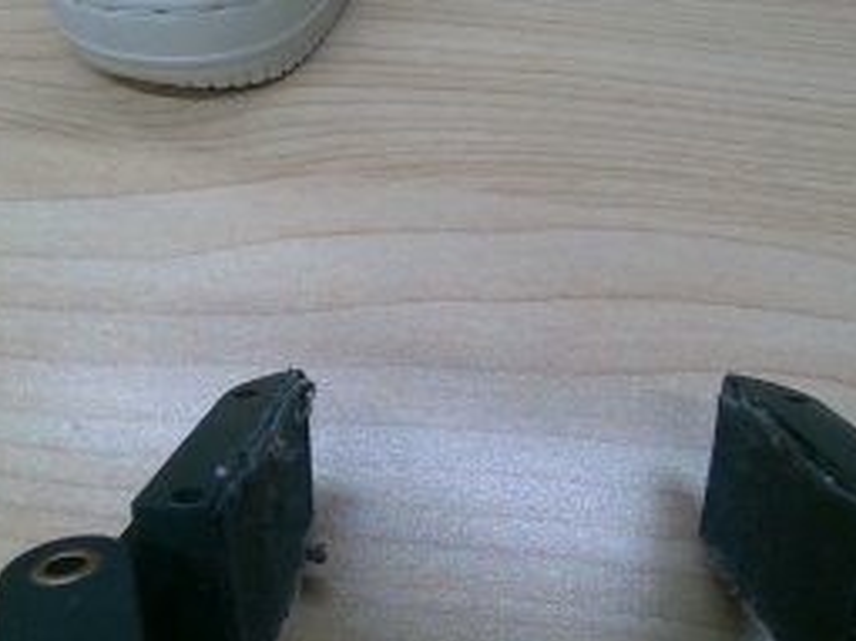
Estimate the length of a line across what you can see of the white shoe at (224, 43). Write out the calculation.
True span ≈ 4.9 cm
Endpoints: (72, 43), (320, 43)
Apparent span = 320 - 72 = 248 px
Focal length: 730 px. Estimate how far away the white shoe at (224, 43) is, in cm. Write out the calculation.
Depth = focal length × true span / apparent span = 730 × 4.9 / 248 = 14.4 cm
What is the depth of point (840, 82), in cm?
15.5
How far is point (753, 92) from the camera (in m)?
0.153
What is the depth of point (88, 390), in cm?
11.7
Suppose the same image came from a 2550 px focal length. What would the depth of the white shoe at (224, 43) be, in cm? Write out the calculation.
Depth = focal length × true span / apparent span = 2550 × 4.9 / 248 = 50.4 cm
